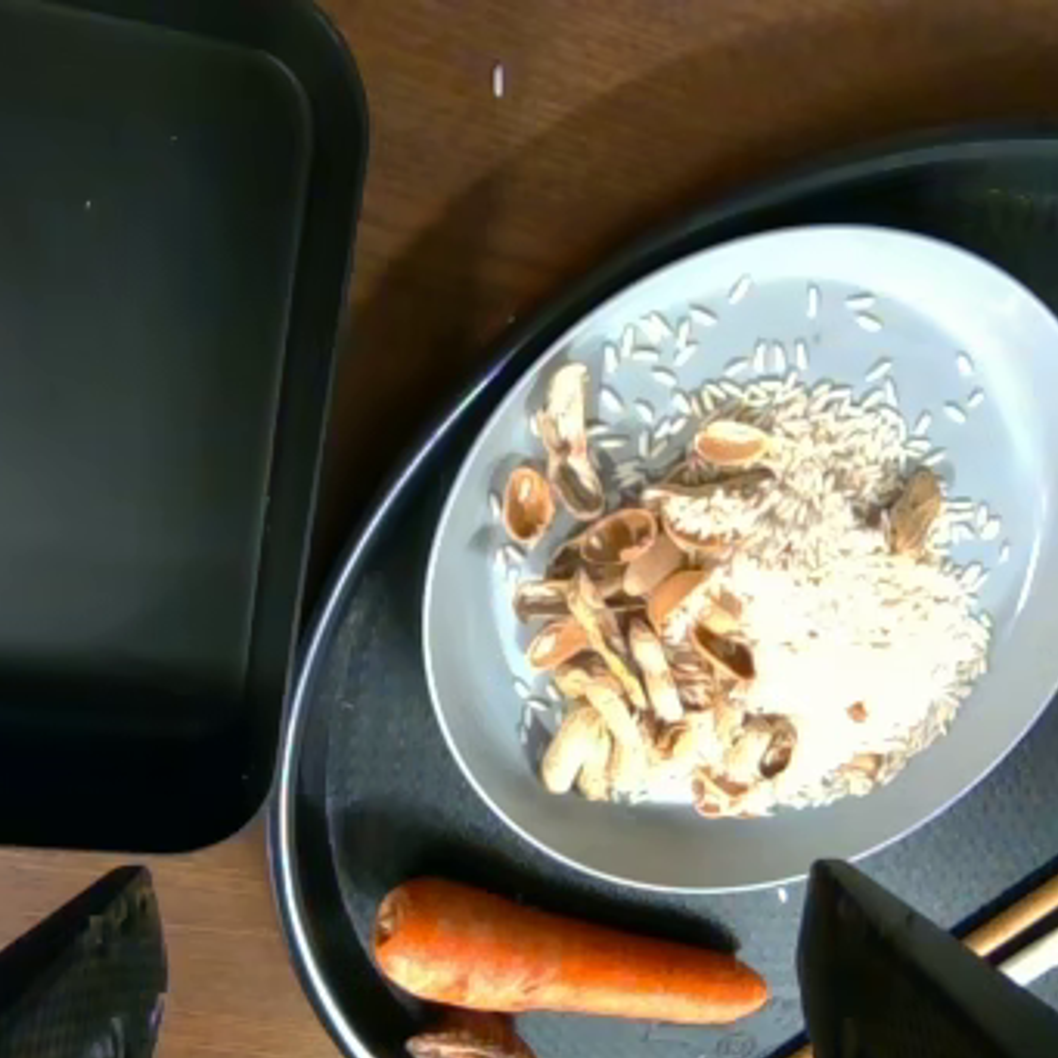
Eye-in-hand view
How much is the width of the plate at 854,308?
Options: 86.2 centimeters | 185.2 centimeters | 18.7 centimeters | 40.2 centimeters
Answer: 18.7 centimeters
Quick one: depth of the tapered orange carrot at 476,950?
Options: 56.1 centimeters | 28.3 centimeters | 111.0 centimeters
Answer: 28.3 centimeters
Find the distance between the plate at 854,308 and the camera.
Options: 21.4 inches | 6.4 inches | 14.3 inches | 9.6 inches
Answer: 9.6 inches
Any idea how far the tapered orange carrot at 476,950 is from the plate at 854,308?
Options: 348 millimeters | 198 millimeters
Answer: 198 millimeters
